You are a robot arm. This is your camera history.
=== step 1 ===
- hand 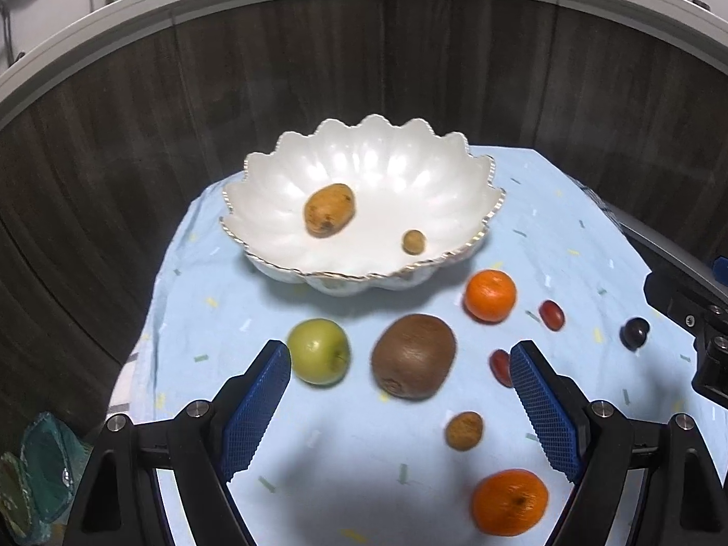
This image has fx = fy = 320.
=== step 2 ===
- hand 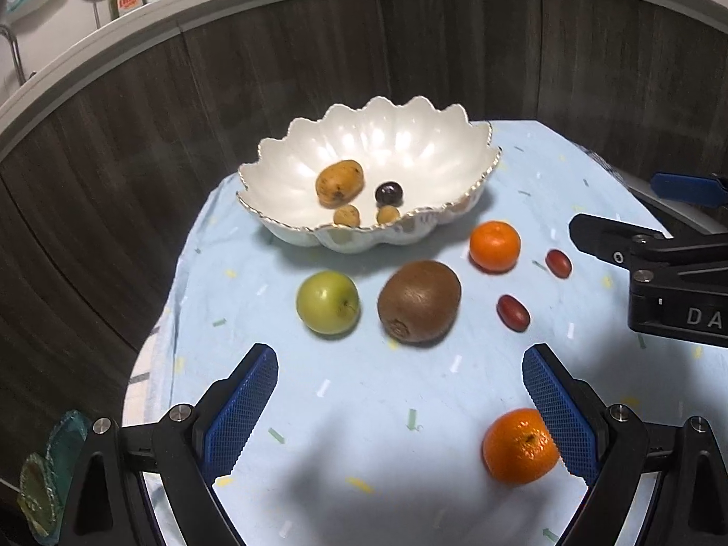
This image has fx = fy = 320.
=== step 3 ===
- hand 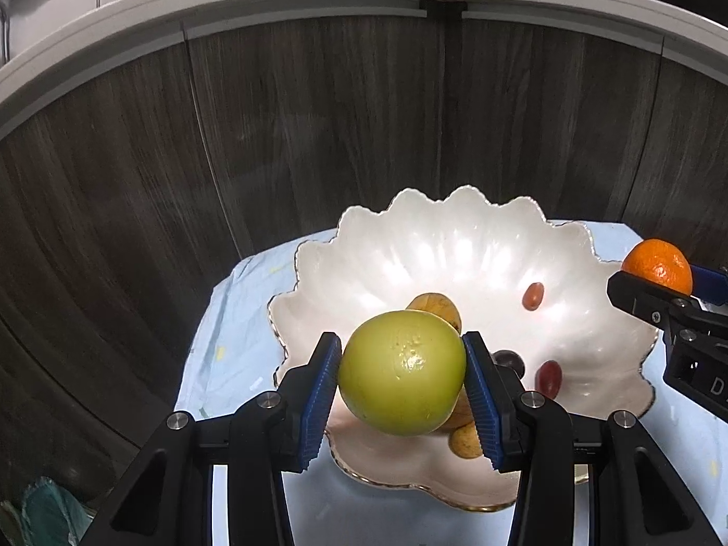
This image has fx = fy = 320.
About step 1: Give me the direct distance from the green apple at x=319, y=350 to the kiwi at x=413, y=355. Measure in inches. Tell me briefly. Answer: I'd say 2.5 inches.
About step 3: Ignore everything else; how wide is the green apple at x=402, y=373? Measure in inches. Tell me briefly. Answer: I'd put it at 1.6 inches.
